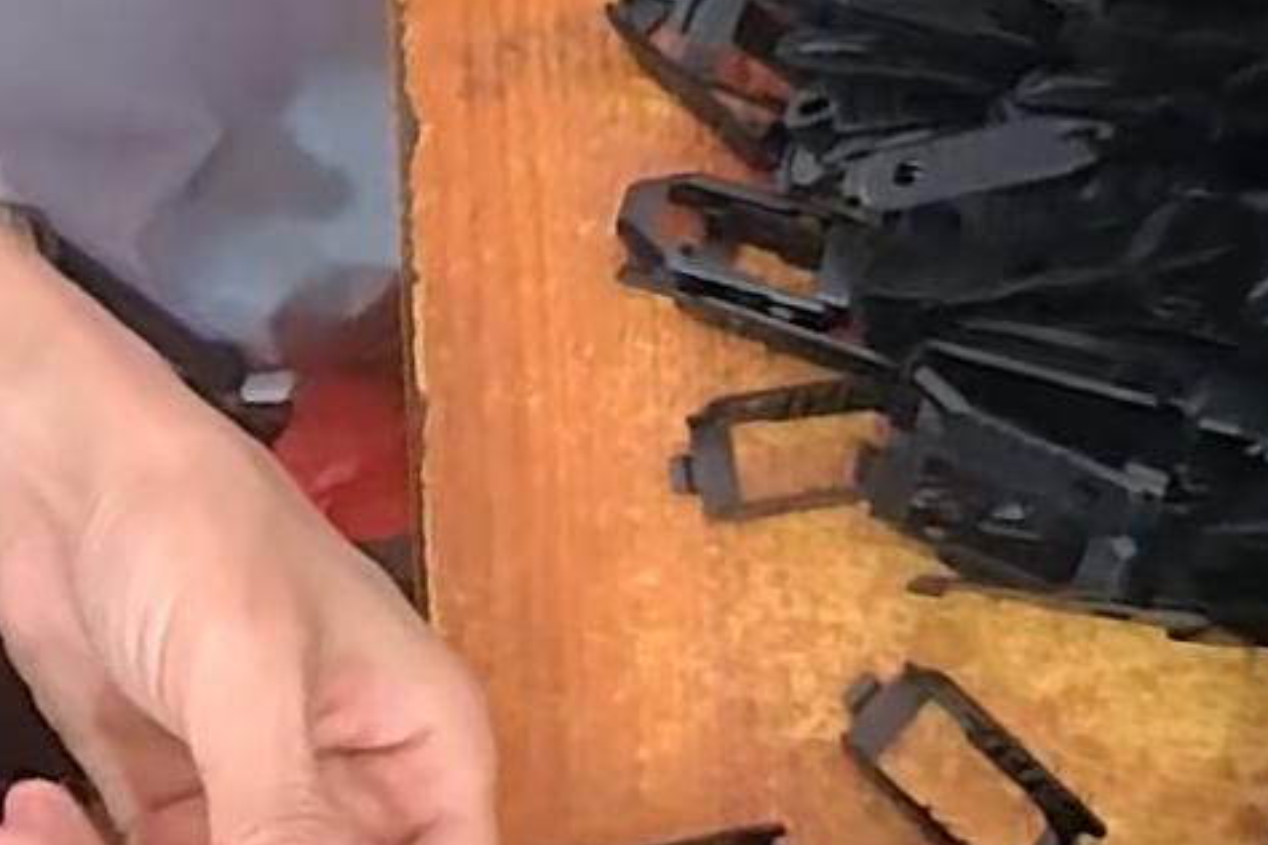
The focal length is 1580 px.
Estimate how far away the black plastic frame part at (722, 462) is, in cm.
29.9
